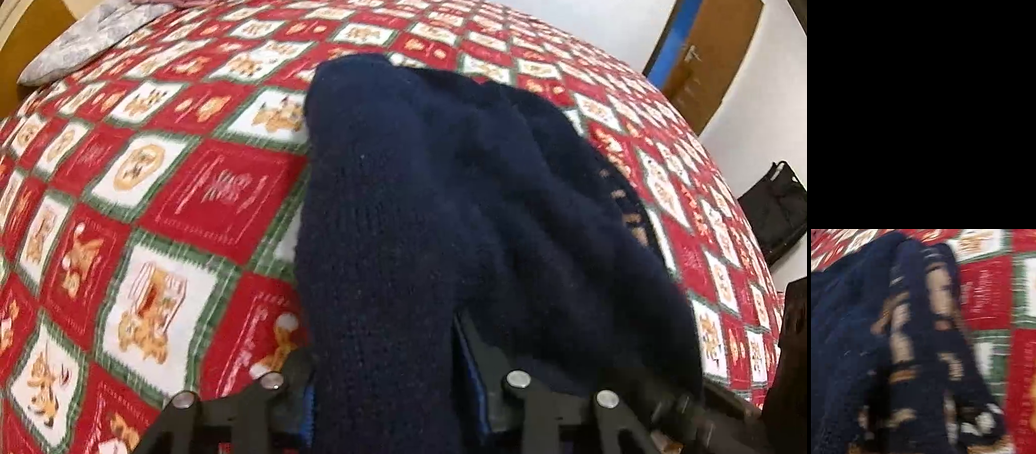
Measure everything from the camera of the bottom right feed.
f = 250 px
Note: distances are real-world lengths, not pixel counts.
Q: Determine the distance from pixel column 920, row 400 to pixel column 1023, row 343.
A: approximately 8.4 centimetres
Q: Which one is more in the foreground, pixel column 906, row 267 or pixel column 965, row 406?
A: pixel column 965, row 406
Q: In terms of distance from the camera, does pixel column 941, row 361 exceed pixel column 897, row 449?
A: yes
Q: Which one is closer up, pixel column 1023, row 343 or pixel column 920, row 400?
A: pixel column 920, row 400
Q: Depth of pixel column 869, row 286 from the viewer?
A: approximately 17.0 centimetres
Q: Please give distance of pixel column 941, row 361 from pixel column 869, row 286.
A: approximately 9.0 centimetres
